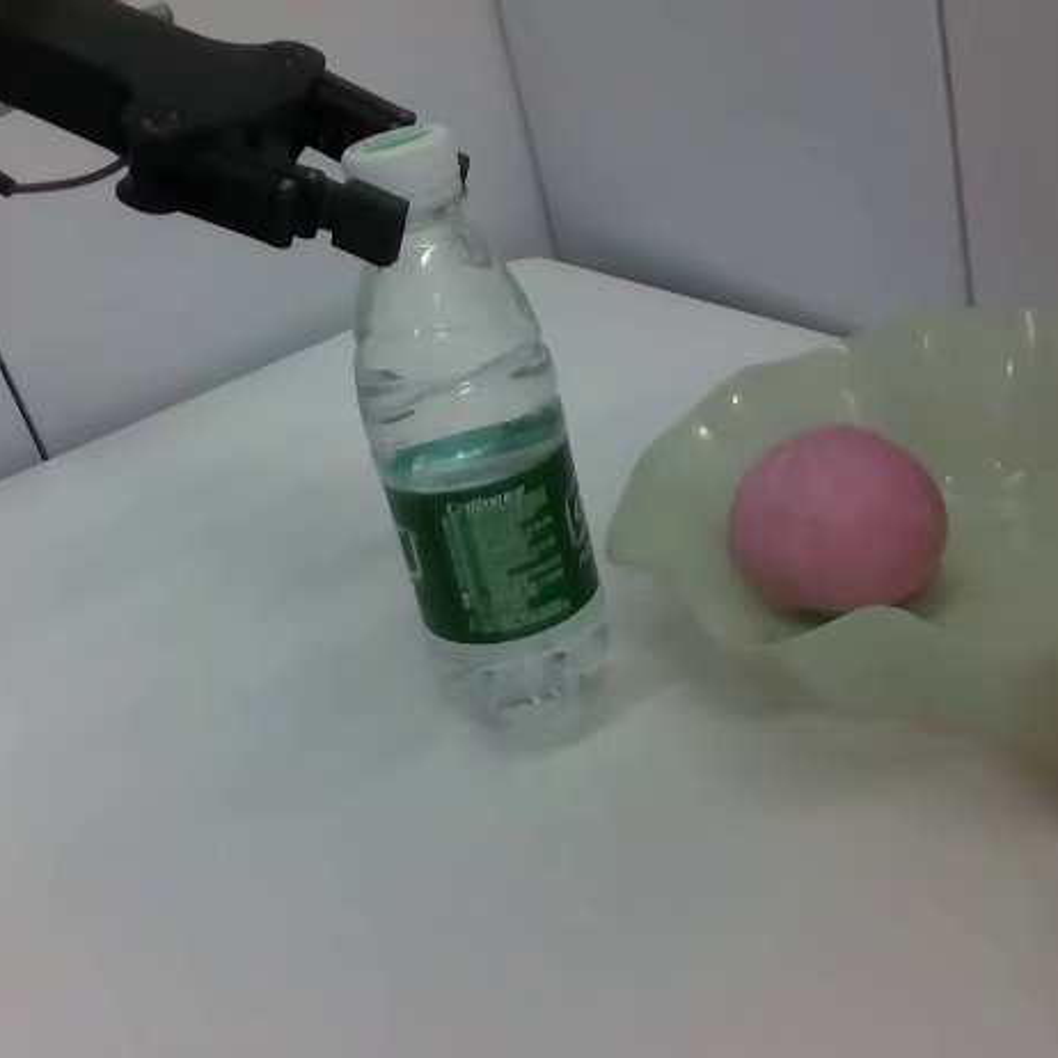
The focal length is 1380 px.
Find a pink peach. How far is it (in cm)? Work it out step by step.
Position in the image: (839, 516)
Opposite edges: (729, 518), (946, 518)
Apparent span = 946 - 729 = 217 px
Real span: about 6.6 cm
Depth = focal length * real span / apparent span = 1380 * 6.6 / 217 = 42.0 cm
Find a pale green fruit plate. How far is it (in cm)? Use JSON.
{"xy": [1017, 665], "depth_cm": 34.2}
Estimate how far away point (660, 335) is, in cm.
72.1
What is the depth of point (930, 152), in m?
0.550
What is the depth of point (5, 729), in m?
0.562
